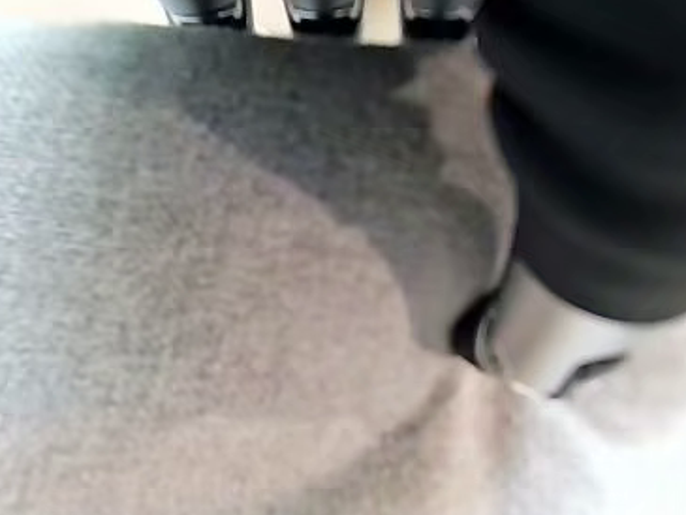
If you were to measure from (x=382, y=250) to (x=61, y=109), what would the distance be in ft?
0.208

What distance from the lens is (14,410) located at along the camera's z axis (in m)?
0.098

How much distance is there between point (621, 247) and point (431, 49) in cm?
7.2

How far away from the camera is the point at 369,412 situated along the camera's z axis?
10.3 cm

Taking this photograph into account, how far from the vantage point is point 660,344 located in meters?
0.108

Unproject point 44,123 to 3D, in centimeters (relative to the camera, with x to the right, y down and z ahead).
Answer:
(-5.3, -2.4, 11.4)

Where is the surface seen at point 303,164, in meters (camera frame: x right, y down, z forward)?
(-0.007, -0.018, 0.113)

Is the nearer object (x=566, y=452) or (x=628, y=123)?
(x=628, y=123)

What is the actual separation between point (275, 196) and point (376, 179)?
1.9 cm

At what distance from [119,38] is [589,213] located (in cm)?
10.0

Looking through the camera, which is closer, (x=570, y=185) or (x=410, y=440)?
(x=570, y=185)

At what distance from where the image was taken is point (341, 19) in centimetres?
12.0

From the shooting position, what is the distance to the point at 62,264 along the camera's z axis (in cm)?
10.6

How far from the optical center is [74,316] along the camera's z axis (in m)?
0.103

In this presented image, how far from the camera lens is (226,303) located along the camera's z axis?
0.344 feet

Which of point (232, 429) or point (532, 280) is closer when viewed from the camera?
point (532, 280)

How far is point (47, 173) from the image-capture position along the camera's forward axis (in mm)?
111

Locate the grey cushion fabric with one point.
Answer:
(153, 390)
